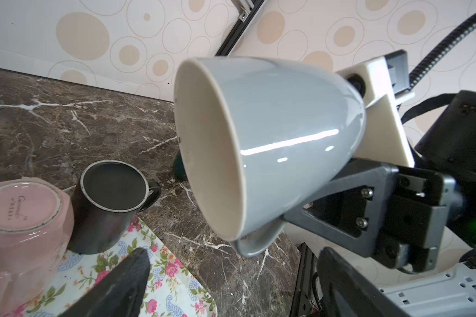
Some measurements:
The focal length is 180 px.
Name the object, the small grey mug near <270, 118> or the flowered tray near <175, 297>, that is farther from the gripper's fingertips.
The flowered tray.

In the camera image, which side of the hand is the black mug near <112, 196> on: right or left?
Left.

Centring the pink mug near <22, 210> horizontally in the frame: does it need to travel right or left?
Right.

Would the fingertips move past the pink mug near <22, 210> with the gripper advancing 2.5 centimetres? Yes or no?
No.

